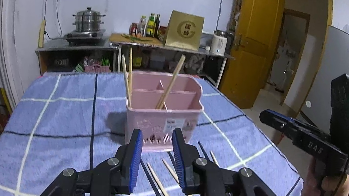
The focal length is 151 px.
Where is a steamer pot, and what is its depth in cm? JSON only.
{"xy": [88, 21], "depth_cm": 106.5}
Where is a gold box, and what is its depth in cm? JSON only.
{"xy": [183, 31], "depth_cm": 115.4}
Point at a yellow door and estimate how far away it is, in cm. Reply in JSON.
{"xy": [253, 33], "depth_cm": 134.8}
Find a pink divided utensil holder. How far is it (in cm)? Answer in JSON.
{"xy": [164, 116], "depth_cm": 26.5}
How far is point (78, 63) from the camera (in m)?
1.200
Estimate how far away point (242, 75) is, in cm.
160.4
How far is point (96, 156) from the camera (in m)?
0.262
